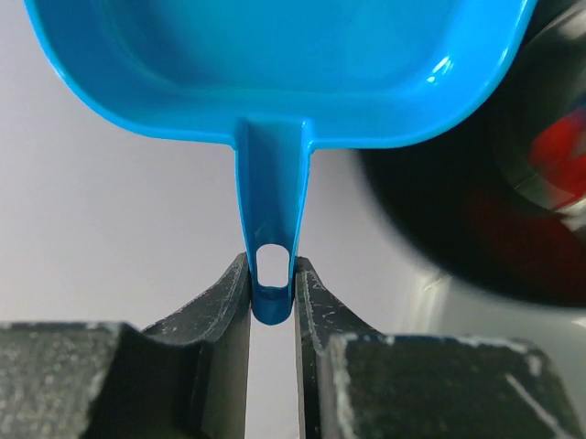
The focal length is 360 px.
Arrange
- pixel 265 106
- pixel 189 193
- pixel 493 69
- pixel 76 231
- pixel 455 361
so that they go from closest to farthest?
pixel 455 361 < pixel 493 69 < pixel 265 106 < pixel 189 193 < pixel 76 231

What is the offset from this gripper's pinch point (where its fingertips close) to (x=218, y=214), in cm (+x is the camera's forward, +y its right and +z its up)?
(14.8, -5.5, 2.4)

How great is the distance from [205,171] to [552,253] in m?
0.29

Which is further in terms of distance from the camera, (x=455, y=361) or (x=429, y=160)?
(x=429, y=160)

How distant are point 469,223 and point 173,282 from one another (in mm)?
257

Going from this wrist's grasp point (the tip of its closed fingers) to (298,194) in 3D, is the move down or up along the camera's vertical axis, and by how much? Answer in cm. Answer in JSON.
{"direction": "up", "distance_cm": 2.6}

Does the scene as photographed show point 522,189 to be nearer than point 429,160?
No

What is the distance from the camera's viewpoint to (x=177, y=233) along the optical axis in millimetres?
305

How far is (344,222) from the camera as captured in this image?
1.212 ft

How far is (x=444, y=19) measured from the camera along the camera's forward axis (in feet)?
0.36

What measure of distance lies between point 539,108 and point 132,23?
409 mm

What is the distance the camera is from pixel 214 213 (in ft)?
0.98

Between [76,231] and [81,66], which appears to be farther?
[76,231]

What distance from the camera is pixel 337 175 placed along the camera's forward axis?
33.8 cm

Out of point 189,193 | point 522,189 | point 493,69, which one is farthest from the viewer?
point 522,189

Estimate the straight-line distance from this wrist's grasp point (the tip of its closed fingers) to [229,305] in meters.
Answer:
0.06

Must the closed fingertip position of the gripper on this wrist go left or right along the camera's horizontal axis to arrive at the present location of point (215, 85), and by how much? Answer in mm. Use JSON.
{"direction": "left", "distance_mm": 20}

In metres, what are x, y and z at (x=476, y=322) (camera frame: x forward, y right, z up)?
(0.484, 0.251, -0.137)

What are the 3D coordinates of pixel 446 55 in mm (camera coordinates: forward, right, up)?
(114, 50, 53)

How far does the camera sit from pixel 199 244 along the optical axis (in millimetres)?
305

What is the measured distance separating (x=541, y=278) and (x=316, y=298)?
8.40 inches

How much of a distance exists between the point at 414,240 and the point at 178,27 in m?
0.19

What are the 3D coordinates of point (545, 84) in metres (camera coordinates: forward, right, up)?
(0.364, 0.260, 0.141)

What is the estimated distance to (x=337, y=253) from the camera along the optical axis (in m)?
0.38

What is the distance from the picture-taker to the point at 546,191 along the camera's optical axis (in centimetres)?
37.5

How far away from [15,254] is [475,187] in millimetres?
439

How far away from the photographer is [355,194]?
0.36 m
